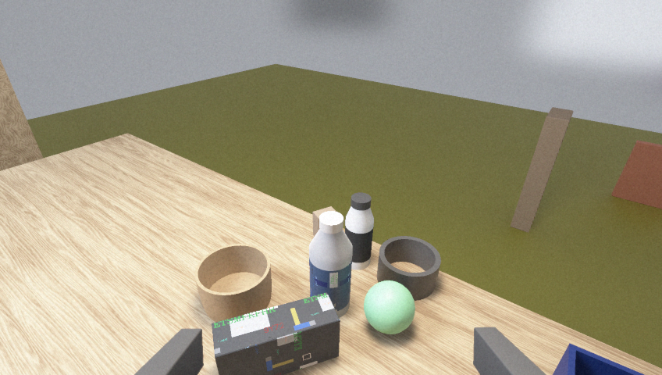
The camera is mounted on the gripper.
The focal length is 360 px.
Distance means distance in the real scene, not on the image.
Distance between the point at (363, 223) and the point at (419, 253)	12 centimeters
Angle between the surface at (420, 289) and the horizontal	90°
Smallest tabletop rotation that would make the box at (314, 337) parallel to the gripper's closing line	21°
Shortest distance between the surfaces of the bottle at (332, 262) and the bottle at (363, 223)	5 centimeters
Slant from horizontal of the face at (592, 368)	90°
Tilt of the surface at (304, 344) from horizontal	90°
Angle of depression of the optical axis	30°
